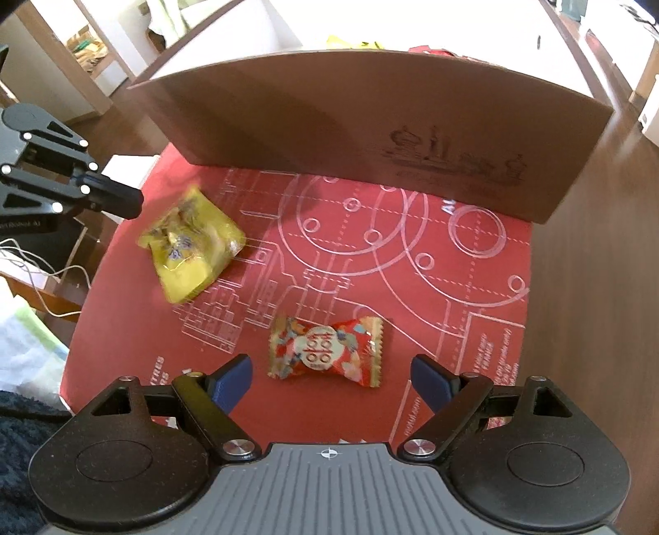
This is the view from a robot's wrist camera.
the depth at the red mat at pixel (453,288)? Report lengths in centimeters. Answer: 19.0
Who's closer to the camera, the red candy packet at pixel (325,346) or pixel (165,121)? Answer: red candy packet at pixel (325,346)
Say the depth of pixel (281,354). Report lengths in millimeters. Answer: 186
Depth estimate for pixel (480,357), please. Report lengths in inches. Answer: 6.8
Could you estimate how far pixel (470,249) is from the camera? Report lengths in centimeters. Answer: 19.7
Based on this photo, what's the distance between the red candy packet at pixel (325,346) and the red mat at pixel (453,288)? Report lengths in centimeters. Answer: 9.1
